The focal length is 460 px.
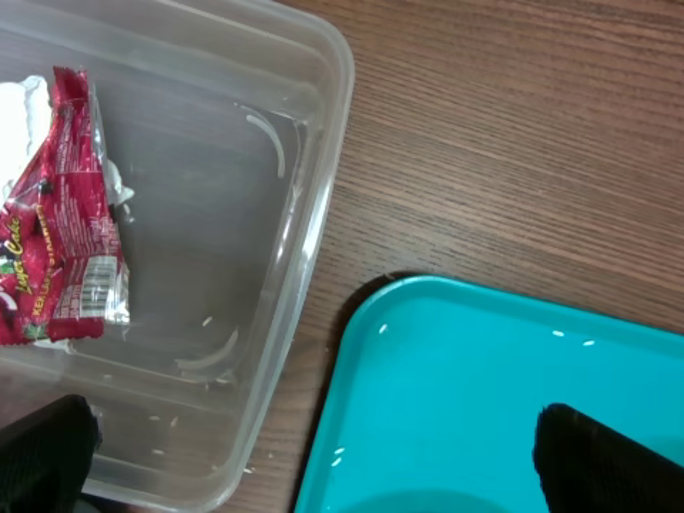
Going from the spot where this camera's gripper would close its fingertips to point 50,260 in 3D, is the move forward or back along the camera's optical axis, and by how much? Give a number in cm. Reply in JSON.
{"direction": "forward", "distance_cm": 11.9}

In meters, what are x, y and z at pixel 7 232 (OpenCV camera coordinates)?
(-0.152, -0.011, 0.201)

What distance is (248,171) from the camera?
260 millimetres

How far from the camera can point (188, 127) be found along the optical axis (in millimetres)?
256

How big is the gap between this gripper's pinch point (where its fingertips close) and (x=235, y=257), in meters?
0.178

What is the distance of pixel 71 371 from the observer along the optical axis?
0.843 feet

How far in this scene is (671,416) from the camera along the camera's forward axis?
290mm

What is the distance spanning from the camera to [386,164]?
0.888ft

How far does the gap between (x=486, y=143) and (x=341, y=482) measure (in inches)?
8.54

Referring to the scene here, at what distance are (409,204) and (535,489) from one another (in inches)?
7.41

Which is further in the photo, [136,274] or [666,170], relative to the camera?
[666,170]

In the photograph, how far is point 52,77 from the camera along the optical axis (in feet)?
0.814

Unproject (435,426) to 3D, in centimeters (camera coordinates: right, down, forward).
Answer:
(5.5, 10.1, 27.6)

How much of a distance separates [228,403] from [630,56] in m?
0.313

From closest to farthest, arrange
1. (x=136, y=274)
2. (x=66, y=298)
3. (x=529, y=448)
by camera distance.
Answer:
(x=66, y=298), (x=136, y=274), (x=529, y=448)

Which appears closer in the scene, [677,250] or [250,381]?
[250,381]

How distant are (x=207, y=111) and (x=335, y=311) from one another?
13.5 cm

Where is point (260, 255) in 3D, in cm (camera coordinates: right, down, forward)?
(-4.7, 0.0, 26.3)

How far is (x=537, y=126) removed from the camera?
10.93 inches

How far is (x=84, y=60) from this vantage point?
24.9cm

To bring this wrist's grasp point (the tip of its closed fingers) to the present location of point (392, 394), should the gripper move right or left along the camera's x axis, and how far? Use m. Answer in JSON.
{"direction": "right", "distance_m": 0.036}

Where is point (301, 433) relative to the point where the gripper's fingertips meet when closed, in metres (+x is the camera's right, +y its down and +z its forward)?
(-0.018, 0.071, 0.178)

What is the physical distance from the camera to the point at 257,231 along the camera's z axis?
0.859 ft

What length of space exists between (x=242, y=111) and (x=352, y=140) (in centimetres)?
6.4

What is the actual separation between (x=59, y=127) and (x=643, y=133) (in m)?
0.321

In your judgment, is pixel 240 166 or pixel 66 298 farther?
pixel 240 166

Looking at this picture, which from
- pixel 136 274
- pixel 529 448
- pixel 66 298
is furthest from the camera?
pixel 529 448
